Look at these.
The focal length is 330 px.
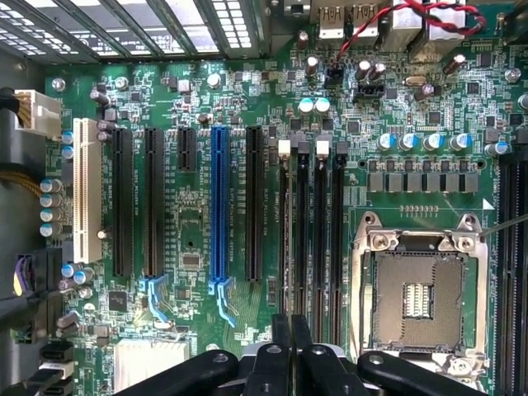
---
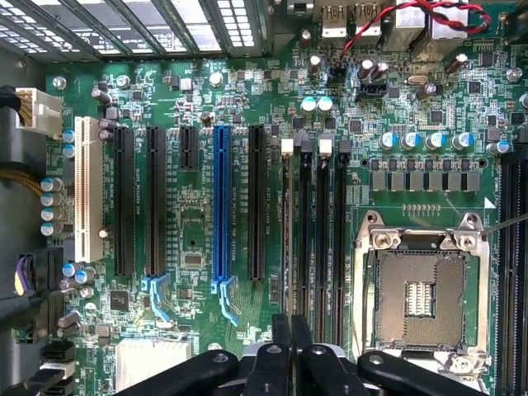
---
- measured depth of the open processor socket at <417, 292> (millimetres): 188
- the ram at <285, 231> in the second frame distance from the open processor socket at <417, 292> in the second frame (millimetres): 85
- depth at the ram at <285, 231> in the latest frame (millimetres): 191
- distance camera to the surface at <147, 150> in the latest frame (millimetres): 192
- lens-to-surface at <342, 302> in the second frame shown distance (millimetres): 192
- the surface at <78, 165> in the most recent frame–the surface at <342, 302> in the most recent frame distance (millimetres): 175
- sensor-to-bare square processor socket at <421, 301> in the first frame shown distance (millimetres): 188
